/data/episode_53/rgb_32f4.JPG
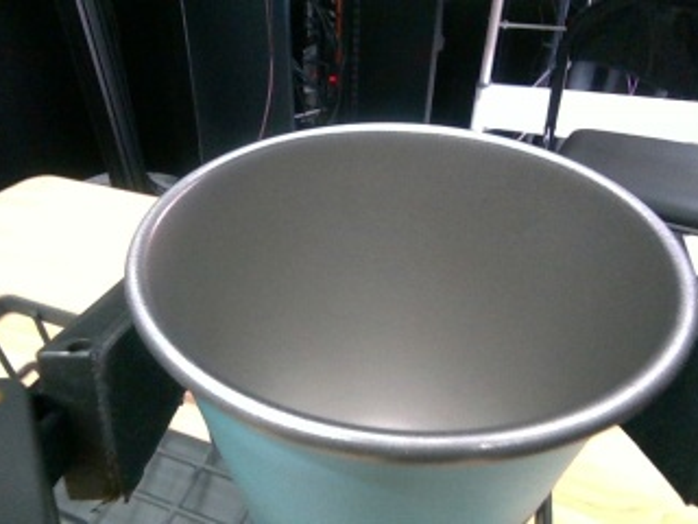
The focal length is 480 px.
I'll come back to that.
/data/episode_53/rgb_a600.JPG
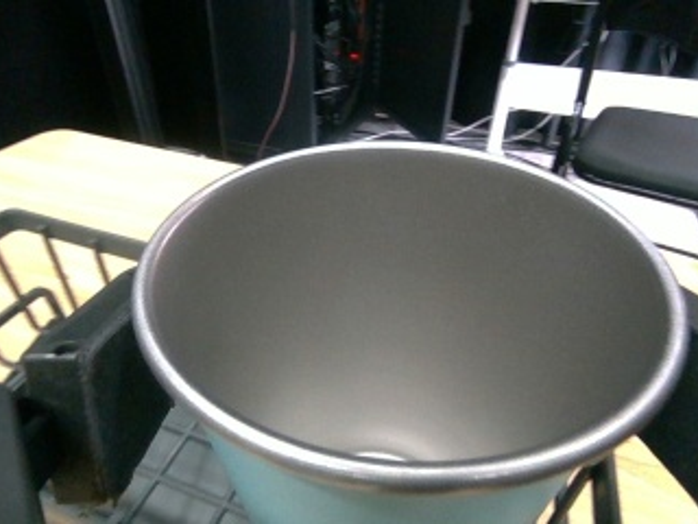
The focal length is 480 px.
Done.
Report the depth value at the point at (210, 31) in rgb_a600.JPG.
1.20 metres.
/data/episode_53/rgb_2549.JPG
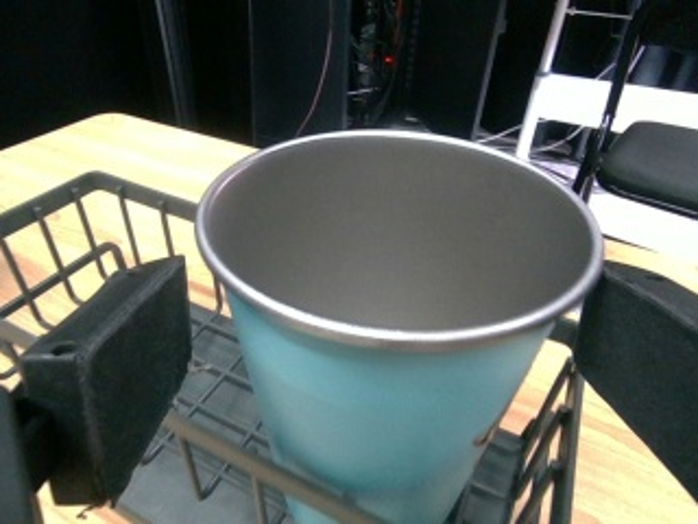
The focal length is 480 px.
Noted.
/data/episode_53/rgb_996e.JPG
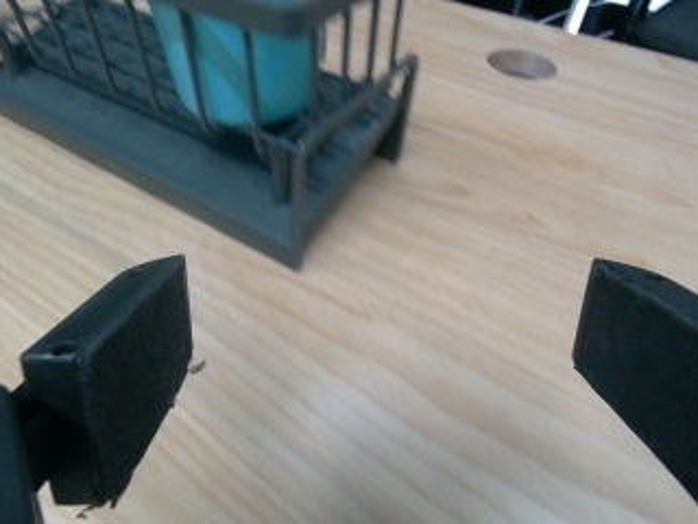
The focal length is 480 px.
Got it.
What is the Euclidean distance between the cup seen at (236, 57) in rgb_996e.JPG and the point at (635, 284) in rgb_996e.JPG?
0.14 metres.
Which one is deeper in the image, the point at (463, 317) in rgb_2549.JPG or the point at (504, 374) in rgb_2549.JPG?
The point at (463, 317) in rgb_2549.JPG.
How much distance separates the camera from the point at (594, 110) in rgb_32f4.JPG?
1.54 metres.
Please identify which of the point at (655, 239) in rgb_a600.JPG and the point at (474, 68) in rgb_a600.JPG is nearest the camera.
The point at (655, 239) in rgb_a600.JPG.
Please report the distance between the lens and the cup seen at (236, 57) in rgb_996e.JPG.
0.16 metres.
